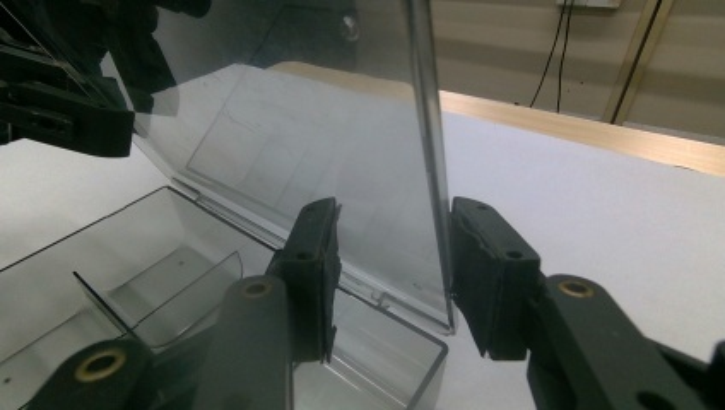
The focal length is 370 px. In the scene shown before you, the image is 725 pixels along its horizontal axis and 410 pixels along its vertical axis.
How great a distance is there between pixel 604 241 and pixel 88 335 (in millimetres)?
291

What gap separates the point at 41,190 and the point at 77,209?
57 mm

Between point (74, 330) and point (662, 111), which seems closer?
point (74, 330)

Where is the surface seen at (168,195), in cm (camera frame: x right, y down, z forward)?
(-11.2, -0.5, 21.5)

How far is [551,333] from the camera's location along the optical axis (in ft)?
0.20

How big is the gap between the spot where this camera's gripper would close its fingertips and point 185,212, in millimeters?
150

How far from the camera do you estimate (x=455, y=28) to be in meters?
1.50

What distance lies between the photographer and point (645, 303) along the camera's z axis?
18.7 cm

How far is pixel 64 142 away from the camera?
0.16m

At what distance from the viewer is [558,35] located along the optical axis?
130.0 centimetres

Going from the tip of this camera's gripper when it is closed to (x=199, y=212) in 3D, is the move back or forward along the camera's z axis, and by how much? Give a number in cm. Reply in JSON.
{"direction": "forward", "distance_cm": 8.8}

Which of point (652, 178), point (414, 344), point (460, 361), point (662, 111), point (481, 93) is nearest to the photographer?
point (414, 344)

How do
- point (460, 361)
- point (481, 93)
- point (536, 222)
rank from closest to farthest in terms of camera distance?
point (460, 361) < point (536, 222) < point (481, 93)

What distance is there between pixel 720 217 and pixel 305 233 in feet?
0.92

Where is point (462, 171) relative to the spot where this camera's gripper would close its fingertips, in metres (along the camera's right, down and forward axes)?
(0.070, -0.032, 0.178)

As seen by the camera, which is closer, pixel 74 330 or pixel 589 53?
pixel 74 330

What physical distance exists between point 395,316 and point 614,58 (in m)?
1.48

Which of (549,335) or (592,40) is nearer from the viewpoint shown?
(549,335)

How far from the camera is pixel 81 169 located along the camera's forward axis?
330 mm

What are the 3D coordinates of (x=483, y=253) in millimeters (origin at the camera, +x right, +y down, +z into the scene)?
(25, 10, 77)

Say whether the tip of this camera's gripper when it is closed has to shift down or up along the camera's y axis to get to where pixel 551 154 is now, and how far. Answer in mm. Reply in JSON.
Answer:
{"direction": "up", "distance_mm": 47}

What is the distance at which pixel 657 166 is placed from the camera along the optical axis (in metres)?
0.28

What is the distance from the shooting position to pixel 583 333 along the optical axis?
0.05m

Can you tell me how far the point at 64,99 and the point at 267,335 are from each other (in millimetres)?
155

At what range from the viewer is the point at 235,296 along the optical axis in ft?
0.21

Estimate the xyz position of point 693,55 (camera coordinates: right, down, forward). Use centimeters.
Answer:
(99.6, -44.8, 111.1)

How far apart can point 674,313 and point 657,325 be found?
14 mm
